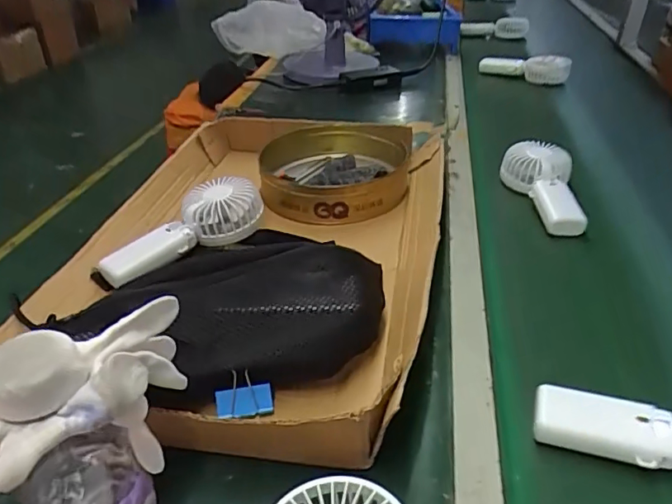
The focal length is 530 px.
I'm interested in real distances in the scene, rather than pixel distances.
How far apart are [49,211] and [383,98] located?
4.613 ft

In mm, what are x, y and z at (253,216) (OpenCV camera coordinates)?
(-88, -38, 565)

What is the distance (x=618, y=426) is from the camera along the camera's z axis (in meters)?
0.37

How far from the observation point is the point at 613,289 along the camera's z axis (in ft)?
2.22

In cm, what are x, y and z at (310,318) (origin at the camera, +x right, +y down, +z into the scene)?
(-2.0, 5.2, 41.6)

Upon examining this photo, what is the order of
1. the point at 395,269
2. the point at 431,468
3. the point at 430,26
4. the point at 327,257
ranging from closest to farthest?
the point at 431,468 < the point at 327,257 < the point at 395,269 < the point at 430,26

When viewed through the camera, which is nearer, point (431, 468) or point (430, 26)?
point (431, 468)

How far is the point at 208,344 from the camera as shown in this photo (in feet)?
1.31

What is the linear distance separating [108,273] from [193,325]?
0.15 metres

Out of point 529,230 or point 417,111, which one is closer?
point 529,230

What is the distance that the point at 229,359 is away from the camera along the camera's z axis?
39.1 cm

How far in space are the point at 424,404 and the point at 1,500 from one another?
0.972 ft

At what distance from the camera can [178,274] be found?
0.44m

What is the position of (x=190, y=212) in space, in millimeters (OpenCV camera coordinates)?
(-153, -41, 555)

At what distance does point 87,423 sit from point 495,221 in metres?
0.54

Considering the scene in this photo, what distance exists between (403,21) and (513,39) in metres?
0.39

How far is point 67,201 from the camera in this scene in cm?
191.6

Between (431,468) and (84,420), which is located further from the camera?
(431,468)

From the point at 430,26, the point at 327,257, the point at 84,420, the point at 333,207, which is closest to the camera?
the point at 84,420

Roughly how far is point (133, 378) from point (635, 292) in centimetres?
65.1

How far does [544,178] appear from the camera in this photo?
2.241 feet

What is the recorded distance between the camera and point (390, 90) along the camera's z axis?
3.427ft

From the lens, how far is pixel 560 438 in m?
0.38
